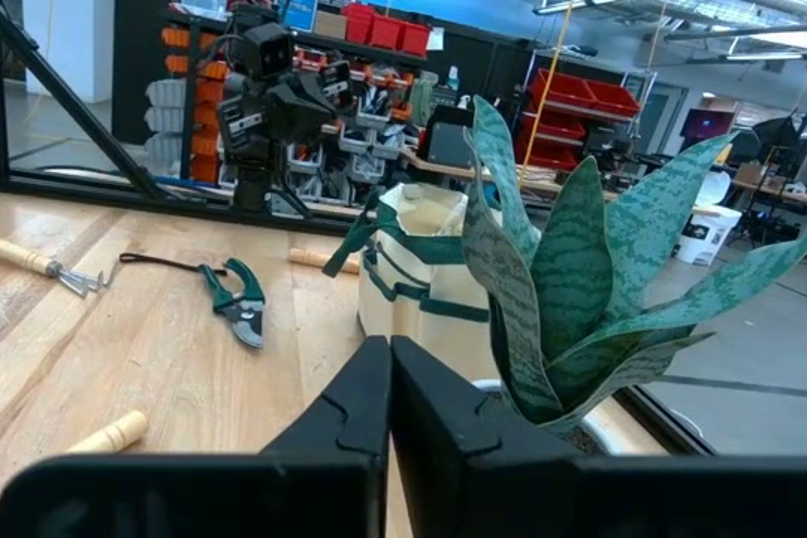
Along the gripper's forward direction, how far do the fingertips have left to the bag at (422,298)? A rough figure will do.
23 cm
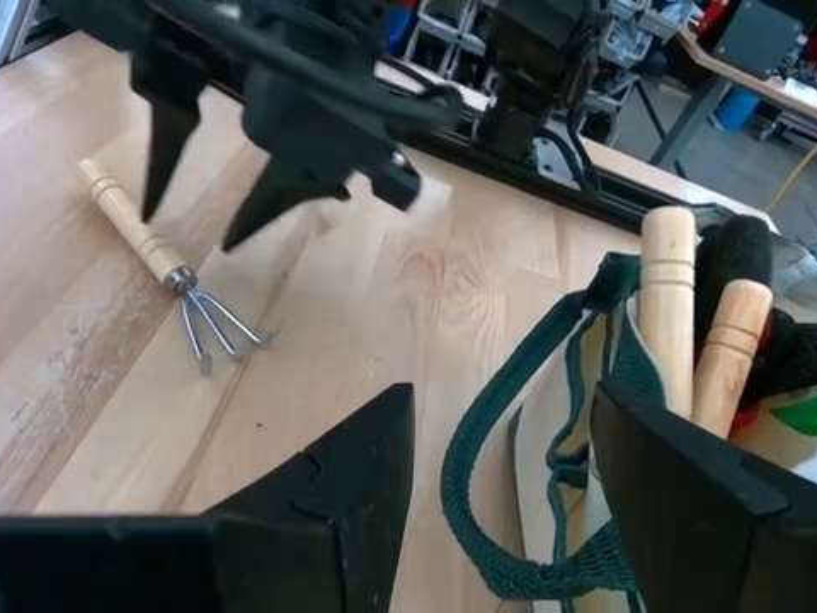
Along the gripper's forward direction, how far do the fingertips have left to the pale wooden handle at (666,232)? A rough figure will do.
8 cm
